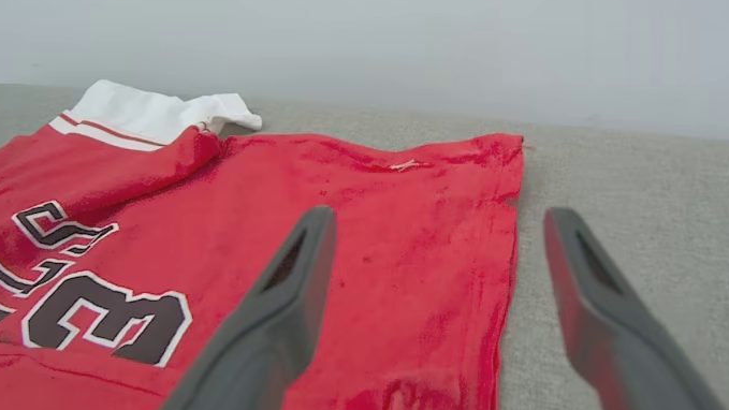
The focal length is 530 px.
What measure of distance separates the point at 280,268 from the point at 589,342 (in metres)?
0.05

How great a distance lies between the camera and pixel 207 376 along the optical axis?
0.07 meters

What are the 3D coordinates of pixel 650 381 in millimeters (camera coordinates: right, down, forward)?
(38, 24, 66)

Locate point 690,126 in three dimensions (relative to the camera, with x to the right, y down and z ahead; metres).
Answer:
(0.335, -0.082, 0.499)

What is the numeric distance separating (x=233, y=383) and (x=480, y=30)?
1.671ft

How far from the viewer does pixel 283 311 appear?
0.08 metres

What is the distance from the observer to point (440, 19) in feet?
1.73

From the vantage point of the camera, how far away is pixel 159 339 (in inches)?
9.77

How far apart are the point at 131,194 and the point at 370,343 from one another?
18.6 cm

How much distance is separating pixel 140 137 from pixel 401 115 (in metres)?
0.19

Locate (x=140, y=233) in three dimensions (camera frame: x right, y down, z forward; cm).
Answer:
(-12.4, 1.5, 30.8)

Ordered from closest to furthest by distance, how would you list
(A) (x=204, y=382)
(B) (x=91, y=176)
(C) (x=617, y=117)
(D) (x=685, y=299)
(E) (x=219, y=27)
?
1. (A) (x=204, y=382)
2. (D) (x=685, y=299)
3. (B) (x=91, y=176)
4. (C) (x=617, y=117)
5. (E) (x=219, y=27)

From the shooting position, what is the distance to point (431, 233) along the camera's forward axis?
275 mm

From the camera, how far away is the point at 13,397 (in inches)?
9.24

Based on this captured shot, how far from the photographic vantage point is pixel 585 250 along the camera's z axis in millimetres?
88

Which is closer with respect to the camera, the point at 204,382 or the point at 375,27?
the point at 204,382

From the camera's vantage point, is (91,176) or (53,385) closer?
(53,385)

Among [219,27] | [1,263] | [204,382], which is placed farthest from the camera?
[219,27]

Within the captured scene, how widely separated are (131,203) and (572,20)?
41.0 centimetres

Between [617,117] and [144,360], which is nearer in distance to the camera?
[144,360]

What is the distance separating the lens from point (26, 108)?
0.51m

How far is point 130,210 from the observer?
325 millimetres

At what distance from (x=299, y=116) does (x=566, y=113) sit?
0.29 metres
